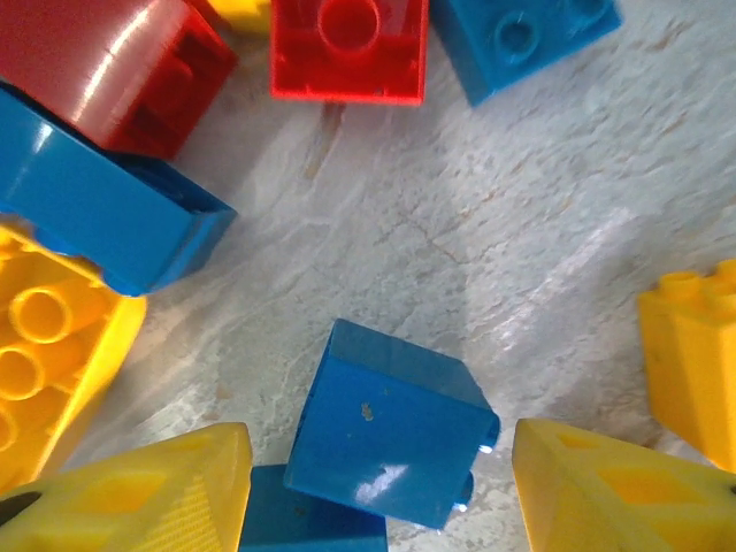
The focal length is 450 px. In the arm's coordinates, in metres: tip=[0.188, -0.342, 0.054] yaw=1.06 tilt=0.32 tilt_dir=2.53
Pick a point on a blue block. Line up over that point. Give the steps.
Blue block: pixel (397, 420)
Spot straight below the gripper: (379, 440)
Gap right in the picture ≈ 0.003 m
Gap up in the picture ≈ 0.004 m
Picture right, in the arm's axes = (cos(yaw), sin(yaw)) = (cos(1.06), sin(1.06)) = (0.489, 0.872)
Picture up, in the arm's axes = (-sin(yaw), cos(yaw)) = (-0.872, 0.489)
Move = gap right × picture right + gap up × picture up = 0.003 × (0.489, 0.872) + 0.004 × (-0.872, 0.489) = (-0.002, 0.005) m
Goal = tip + move = (0.188, -0.342) + (-0.002, 0.005) = (0.186, -0.337) m
Distance to move = √((-0.002)² + 0.005²) = 0.005 m
Lined up to begin with (within 0.02 m)? 0.005 < 0.02, so yes
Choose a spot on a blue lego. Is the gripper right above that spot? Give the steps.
Blue lego: pixel (121, 212)
Spot straight below the gripper: (379, 440)
Gap right in the picture ≈ -0.051 m
Gap up in the picture ≈ 0.048 m
Picture right, in the arm's axes = (cos(yaw), sin(yaw)) = (cos(1.06), sin(1.06)) = (0.489, 0.872)
Picture up, in the arm's axes = (-sin(yaw), cos(yaw)) = (-0.872, 0.489)
Move = gap right × picture right + gap up × picture up = -0.051 × (0.489, 0.872) + 0.048 × (-0.872, 0.489) = (-0.067, -0.021) m
Goal = tip + move = (0.188, -0.342) + (-0.067, -0.021) = (0.121, -0.363) m
Distance to move = √((-0.067)² + (-0.021)²) = 0.070 m
Lined up (within 0.02 m)? 0.070 ≥ 0.02, so no
